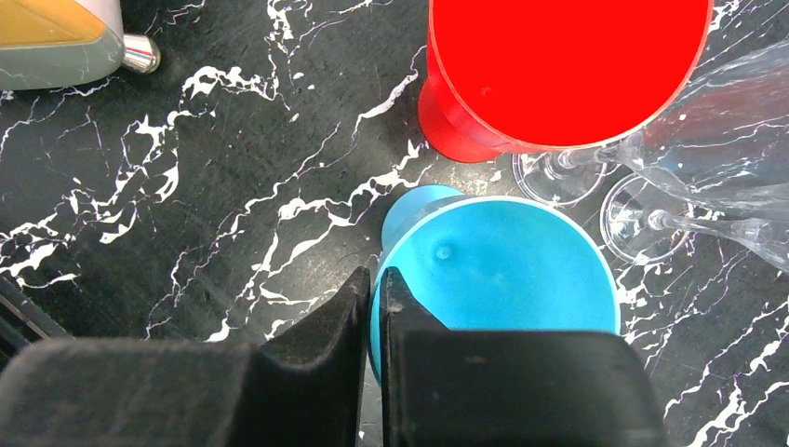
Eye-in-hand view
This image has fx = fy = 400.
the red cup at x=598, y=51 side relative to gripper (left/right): right
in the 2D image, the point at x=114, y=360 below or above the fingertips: below
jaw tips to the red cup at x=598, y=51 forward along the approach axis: 0.06 m
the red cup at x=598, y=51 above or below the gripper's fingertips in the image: above
